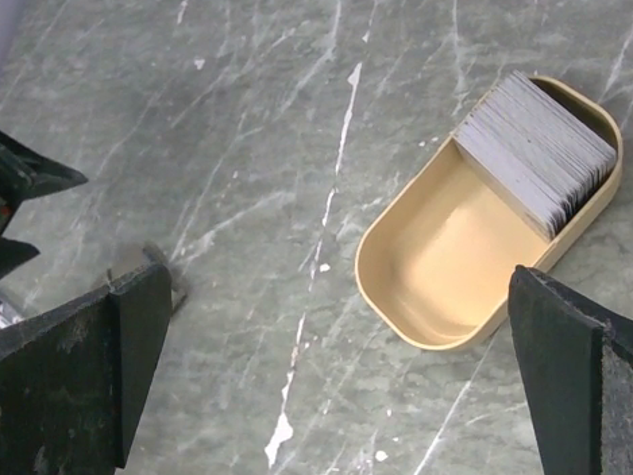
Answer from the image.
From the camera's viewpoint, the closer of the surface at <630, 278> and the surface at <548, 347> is the surface at <548, 347>.
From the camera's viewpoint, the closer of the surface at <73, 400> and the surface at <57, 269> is the surface at <73, 400>.
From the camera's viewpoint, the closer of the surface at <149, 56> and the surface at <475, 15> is the surface at <475, 15>.
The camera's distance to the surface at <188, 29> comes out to 60.3 centimeters.
